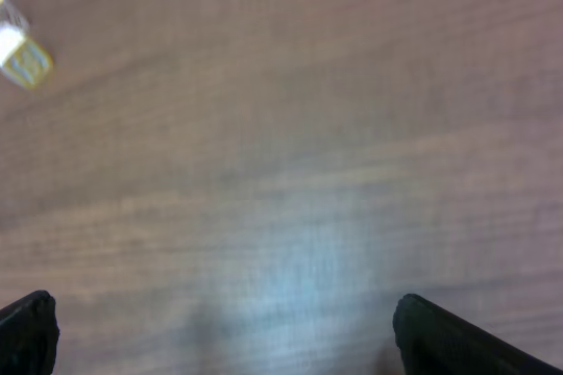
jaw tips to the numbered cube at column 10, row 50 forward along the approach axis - 19 cm
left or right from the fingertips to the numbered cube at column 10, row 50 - Left
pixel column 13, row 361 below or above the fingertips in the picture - Below
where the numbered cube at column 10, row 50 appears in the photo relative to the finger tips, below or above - Above
